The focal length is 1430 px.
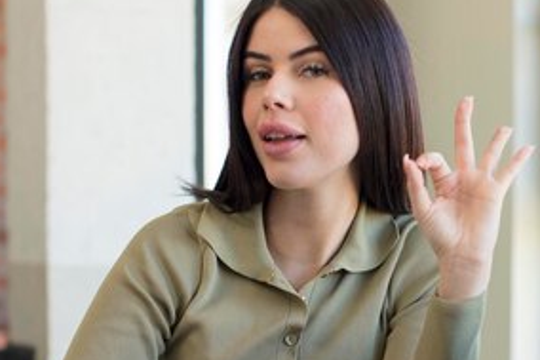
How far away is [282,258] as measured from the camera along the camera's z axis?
1777mm

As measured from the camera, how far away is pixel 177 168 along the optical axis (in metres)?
3.14

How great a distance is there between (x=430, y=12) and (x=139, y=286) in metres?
1.84

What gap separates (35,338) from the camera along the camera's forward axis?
3136mm

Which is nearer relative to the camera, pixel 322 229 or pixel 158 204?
pixel 322 229

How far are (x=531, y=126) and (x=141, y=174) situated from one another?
0.85 metres

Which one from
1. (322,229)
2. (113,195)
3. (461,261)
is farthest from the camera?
(113,195)

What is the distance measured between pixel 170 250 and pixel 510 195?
5.12ft

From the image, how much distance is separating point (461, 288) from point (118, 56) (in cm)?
170

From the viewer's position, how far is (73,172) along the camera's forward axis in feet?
9.97

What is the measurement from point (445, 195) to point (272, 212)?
306 millimetres

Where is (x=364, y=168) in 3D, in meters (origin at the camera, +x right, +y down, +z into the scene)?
(0.12, -0.01, 1.81)

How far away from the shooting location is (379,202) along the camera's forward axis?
183 centimetres

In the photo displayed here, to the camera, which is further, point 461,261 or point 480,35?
point 480,35

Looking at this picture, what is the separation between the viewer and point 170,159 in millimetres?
3123

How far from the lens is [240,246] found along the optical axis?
1.72m

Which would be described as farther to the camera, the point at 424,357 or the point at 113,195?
the point at 113,195

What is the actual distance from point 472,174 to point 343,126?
0.24 metres

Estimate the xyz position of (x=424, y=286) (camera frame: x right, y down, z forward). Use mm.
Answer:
(189, 130, 1733)

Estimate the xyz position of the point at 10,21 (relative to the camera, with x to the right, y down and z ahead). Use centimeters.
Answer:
(-57, -35, 325)

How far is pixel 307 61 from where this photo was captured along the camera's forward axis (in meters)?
1.71

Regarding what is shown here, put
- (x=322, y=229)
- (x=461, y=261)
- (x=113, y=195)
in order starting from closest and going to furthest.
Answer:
(x=461, y=261) → (x=322, y=229) → (x=113, y=195)

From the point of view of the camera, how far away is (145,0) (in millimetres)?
3109
